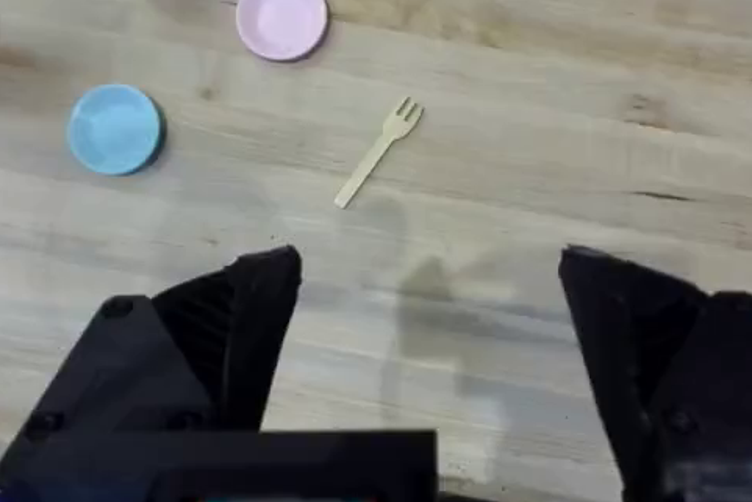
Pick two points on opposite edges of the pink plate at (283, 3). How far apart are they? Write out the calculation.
True size ≈ 7.9 cm
Opposite edges: (236, 16), (327, 16)
Apparent size = 327 − 236 = 91 px
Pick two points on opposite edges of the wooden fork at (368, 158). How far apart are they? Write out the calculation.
True size ≈ 10.4 cm
Opposite edges: (338, 194), (417, 103)
Apparent size = √((417 − 338)² + (194 − 103)²) = 121 px
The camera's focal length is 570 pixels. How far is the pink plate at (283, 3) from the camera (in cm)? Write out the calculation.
Depth = focal length × true size ÷ apparent size = 570 × 7.9 ÷ 91 = 49.5 cm
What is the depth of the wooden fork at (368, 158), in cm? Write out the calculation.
Depth = focal length × true size ÷ apparent size = 570 × 10.4 ÷ 121 = 49.0 cm
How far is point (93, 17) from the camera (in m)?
0.51
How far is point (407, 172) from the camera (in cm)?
49.2
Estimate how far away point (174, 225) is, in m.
0.49
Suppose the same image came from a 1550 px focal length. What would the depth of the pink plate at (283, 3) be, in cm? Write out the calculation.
Depth = focal length × true size ÷ apparent size = 1550 × 7.9 ÷ 91 = 134.6 cm
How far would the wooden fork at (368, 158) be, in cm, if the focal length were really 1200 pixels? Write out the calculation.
Depth = focal length × true size ÷ apparent size = 1200 × 10.4 ÷ 121 = 103.1 cm
